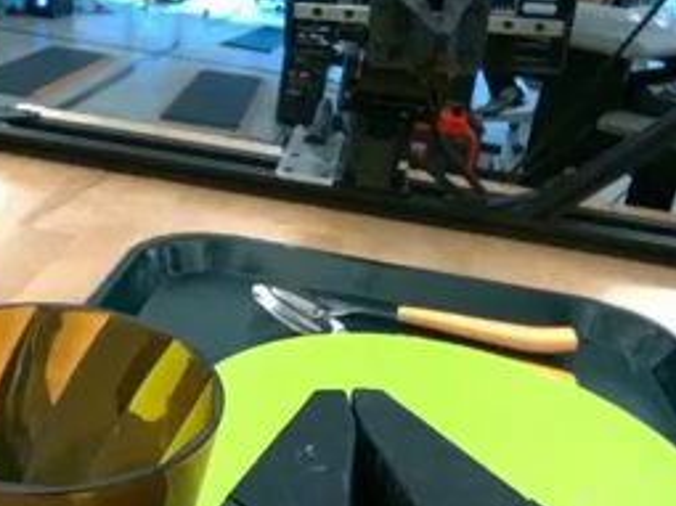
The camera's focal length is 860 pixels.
The z-distance from the camera to pixel (624, 396) is 51.4 cm.
From the lens, pixel (255, 488) is about 7.6 cm away.
The camera sees pixel (27, 207) at a depth of 66.5 cm.
Seen from the camera, pixel (377, 41) lies further off than pixel (274, 382) by about 16.3 cm.
Measured from the camera, pixel (271, 372) is 41.8 cm away.
Pixel (27, 207) and pixel (255, 488) are 63.9 cm apart.
Measured from the camera, pixel (353, 154) is 77.1 cm away.
